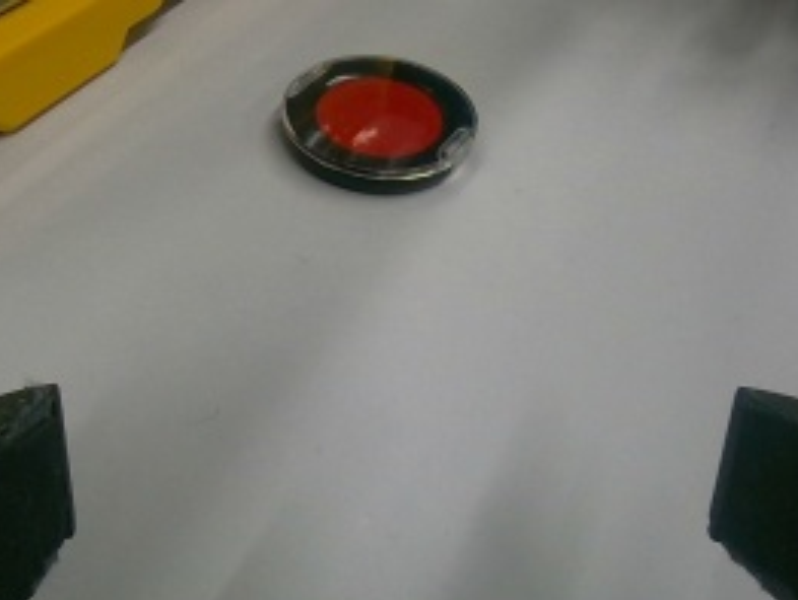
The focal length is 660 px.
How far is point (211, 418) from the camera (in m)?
0.150
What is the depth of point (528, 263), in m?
0.184
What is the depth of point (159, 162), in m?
0.200
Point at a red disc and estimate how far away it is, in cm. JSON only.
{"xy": [379, 117], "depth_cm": 20.5}
